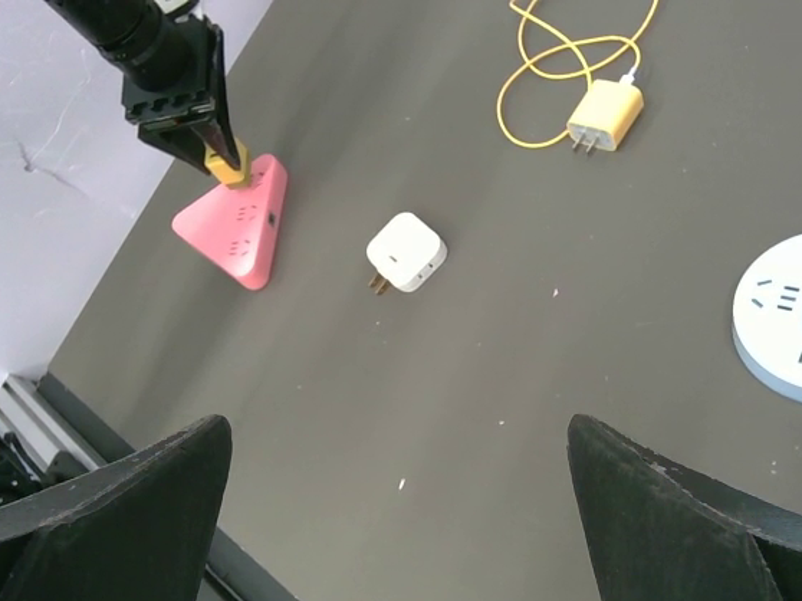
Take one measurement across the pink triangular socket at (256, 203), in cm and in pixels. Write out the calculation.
Actual size ≈ 12.5 cm
Opposite edges: (212, 260), (283, 170)
Size in pixels = √((283 - 212)² + (260 - 170)²) = 115 px
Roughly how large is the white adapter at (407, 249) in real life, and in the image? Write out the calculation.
Actual size ≈ 7.3 cm
Opposite edges: (371, 286), (428, 229)
Size in pixels = √((428 - 371)² + (286 - 229)²) = 81 px
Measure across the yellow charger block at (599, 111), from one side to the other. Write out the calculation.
Actual size ≈ 4.3 cm
Opposite edges: (582, 100), (627, 129)
Size in pixels = √((627 - 582)² + (129 - 100)²) = 54 px
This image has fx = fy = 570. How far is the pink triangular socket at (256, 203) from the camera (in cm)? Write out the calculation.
Distance from the camera = focal length · actual size / size in pixels = 570 · 12.5 / 115 = 62.0 cm
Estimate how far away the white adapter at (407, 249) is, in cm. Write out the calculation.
Distance from the camera = focal length · actual size / size in pixels = 570 · 7.3 / 81 = 51.4 cm
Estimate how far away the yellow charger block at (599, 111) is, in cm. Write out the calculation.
Distance from the camera = focal length · actual size / size in pixels = 570 · 4.3 / 54 = 45.4 cm
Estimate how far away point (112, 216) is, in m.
0.794
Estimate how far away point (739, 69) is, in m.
0.420
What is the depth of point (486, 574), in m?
0.377
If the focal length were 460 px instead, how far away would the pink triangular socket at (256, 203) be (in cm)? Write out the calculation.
Distance from the camera = focal length · actual size / size in pixels = 460 · 12.5 / 115 = 50.0 cm
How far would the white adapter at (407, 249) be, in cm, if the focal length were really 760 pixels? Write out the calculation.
Distance from the camera = focal length · actual size / size in pixels = 760 · 7.3 / 81 = 68.5 cm
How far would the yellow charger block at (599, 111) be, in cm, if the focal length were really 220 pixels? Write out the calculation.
Distance from the camera = focal length · actual size / size in pixels = 220 · 4.3 / 54 = 17.5 cm
